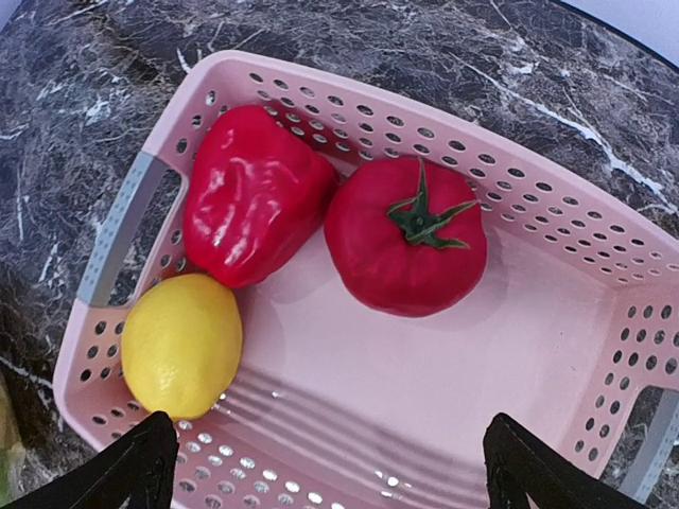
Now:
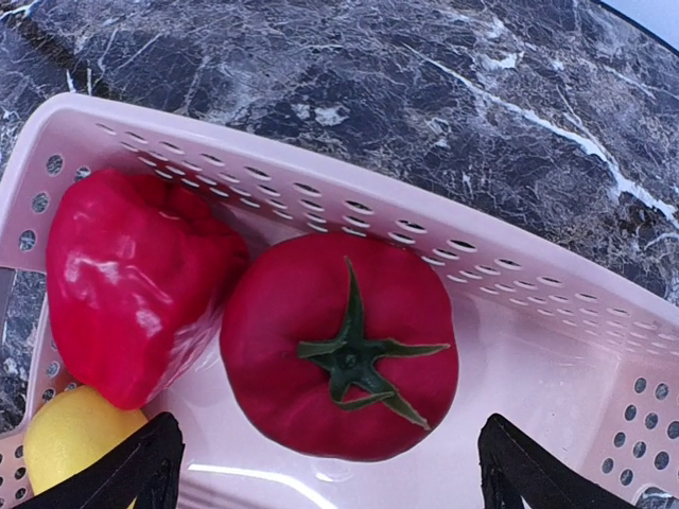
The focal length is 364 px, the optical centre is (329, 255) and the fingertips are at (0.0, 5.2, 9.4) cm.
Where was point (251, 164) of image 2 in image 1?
[364, 102]
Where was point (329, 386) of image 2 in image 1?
[405, 238]
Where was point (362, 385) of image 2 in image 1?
[426, 239]
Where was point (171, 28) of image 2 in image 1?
[271, 25]
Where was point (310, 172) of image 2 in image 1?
[401, 106]
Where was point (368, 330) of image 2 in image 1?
[430, 209]
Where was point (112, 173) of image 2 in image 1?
[258, 107]
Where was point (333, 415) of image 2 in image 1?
[407, 260]
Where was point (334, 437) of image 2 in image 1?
[405, 279]
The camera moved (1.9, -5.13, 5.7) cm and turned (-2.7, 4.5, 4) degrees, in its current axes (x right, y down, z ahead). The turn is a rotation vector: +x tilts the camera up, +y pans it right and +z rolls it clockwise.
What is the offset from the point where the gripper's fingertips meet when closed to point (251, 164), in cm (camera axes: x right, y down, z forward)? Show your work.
Match in image 1: (364, 102)
Lens distortion: too large to triangulate
Estimated depth ≈ 9.2 cm
Right of the camera = (x - centre x) * depth / focal length = (251 - 329) * 9.2 / 364 = -2.0 cm
Down from the camera = (y - centre y) * depth / focal length = (164 - 255) * 9.2 / 364 = -2.3 cm
From the fingertips = (right, down, depth) - fingertips = (-2.0, -2.3, 9.2) - (0.0, 5.2, 9.4) = (-2.0, -7.5, -0.2) cm
Between the fingers? no
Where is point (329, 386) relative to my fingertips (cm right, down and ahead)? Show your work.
Match in image 1: (405, 238)
Lens distortion: small
Without the rotation = (405, 238) rotated by (2.7, -4.5, -4) degrees = (374, 217)
Disparity in y = 217 - 386 = -169 px
Pixels from centre = 217 - 255 = -38 px
Depth = (focal length * move down - pixels from centre * move ahead) / disparity = (364 * (-5.13) - (-38) * 5.7) / (-169) = (-1867.32 - (-216.6)) / (-169) = -1650.72 / (-169) = 9.8 cm
Right of the camera ≈ 0.0 cm
Down from the camera ≈ 3.7 cm
From the fingertips = (right, down, depth) - fingertips = (0.0, 3.7, 9.8) - (0.0, 5.2, 9.4) = (0.0, -1.5, 0.4) cm
Between the fingers? maybe
